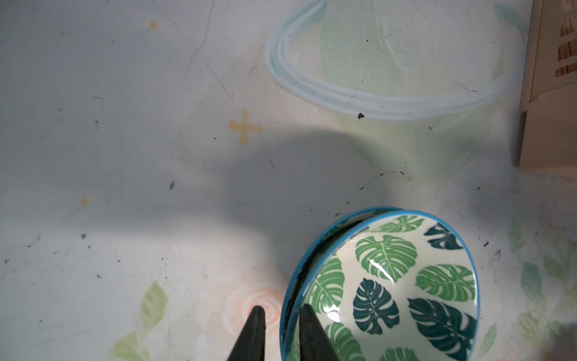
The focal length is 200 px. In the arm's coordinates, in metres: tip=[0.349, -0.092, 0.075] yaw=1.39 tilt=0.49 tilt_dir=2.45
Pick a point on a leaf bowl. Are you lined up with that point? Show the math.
Leaf bowl: at (389, 287)
Where the gripper would land: (283, 304)
Error right in the image ≈ 0.094 m
Error up in the image ≈ -0.023 m (measured parallel to the ground, though from here the point appears above the landing spot)
Image right, in the arm's axes = (cos(yaw), sin(yaw)) = (cos(1.39), sin(1.39)) = (0.180, 0.984)
Image up, in the arm's axes = (-sin(yaw), cos(yaw)) = (-0.984, 0.180)
Move = error right · image right + error up · image up = 0.094 · (0.180, 0.984) + (-0.023) · (-0.984, 0.180) = (0.040, 0.088) m
Goal = tip + move = (0.349, -0.092) + (0.040, 0.088) = (0.389, -0.004) m
Length of the move = √(0.040² + 0.088²) = 0.097 m
Lined up (within 0.02 m)? 0.097 ≥ 0.02, so no
